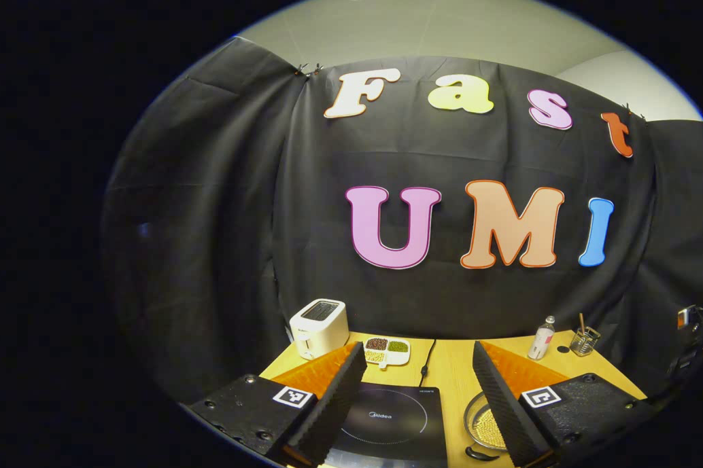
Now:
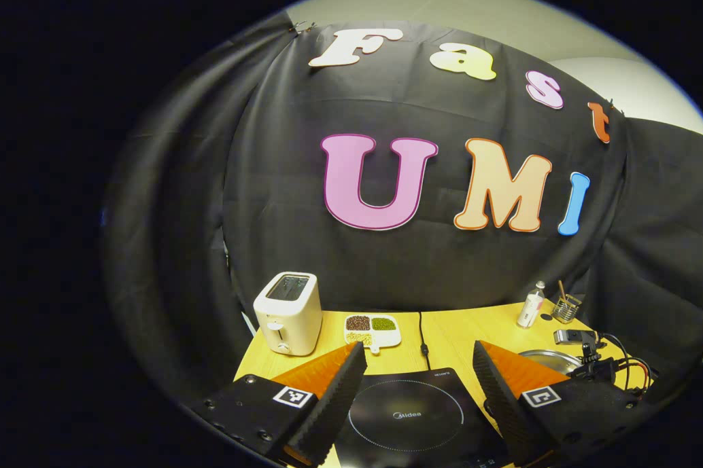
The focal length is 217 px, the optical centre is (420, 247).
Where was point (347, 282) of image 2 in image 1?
[374, 311]
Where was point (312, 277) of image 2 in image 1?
[341, 304]
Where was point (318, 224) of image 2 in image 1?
[349, 261]
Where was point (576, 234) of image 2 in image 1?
[602, 263]
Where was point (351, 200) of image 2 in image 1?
[373, 244]
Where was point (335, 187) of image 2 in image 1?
[360, 232]
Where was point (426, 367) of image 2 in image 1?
[419, 384]
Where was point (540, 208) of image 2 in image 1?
[554, 242]
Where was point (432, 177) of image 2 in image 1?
[439, 222]
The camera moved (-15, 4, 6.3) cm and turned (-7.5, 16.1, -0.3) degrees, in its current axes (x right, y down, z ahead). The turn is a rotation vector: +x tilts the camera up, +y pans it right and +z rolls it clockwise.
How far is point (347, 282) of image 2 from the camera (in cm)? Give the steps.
Same point in image 1: (374, 311)
Lens distortion: too large to triangulate
Depth ~ 62.7 cm
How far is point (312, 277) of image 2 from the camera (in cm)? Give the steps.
Same point in image 1: (341, 304)
Lens distortion: too large to triangulate
Depth ~ 52.4 cm
